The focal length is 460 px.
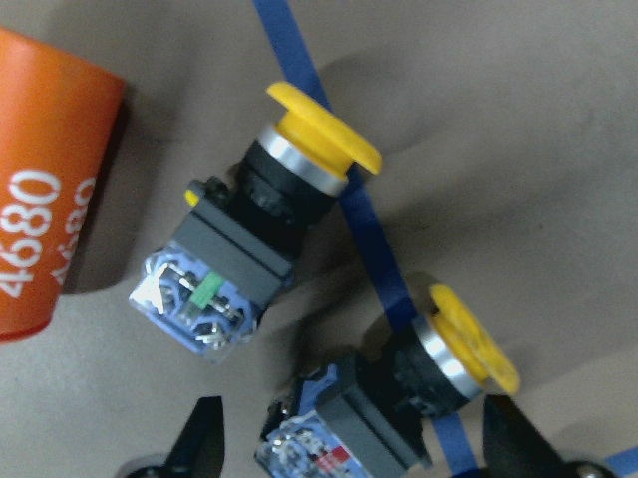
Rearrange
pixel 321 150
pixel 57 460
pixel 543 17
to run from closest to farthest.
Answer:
pixel 321 150 < pixel 543 17 < pixel 57 460

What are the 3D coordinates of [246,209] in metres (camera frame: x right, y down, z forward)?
(-0.021, -0.008, 0.126)

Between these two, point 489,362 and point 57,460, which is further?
point 57,460

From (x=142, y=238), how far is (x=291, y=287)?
0.175ft

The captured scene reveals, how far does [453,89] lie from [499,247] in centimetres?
5.4

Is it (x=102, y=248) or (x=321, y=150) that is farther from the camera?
(x=102, y=248)

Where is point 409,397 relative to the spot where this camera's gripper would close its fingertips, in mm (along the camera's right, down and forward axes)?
(13, -12, -25)

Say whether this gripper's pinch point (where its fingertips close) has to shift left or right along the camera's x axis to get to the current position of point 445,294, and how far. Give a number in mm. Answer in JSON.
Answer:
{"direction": "right", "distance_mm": 24}

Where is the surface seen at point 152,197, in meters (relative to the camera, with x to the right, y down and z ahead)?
(-0.057, -0.014, 0.154)

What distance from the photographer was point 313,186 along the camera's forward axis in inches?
4.83

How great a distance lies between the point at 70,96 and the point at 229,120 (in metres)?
0.048

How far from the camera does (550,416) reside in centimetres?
16.4

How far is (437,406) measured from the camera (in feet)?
0.441

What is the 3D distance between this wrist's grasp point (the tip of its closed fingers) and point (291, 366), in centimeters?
2.7

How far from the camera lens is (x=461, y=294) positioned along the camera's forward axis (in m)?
0.158

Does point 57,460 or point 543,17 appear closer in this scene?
point 543,17

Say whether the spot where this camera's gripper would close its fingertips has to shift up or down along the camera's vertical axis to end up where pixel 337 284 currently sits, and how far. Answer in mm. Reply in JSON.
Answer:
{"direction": "up", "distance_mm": 43}

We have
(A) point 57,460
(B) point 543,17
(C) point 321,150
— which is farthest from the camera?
(A) point 57,460

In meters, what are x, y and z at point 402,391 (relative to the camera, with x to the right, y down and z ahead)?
(0.023, 0.045, 0.135)

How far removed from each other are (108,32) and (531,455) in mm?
173

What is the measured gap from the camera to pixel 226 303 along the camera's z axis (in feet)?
0.426

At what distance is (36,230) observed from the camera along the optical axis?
120 mm

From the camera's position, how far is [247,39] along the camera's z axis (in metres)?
0.146

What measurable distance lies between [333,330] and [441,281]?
0.041m

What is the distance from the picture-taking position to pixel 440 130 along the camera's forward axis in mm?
149

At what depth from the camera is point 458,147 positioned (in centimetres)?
15.0

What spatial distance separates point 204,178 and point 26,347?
3.49 inches
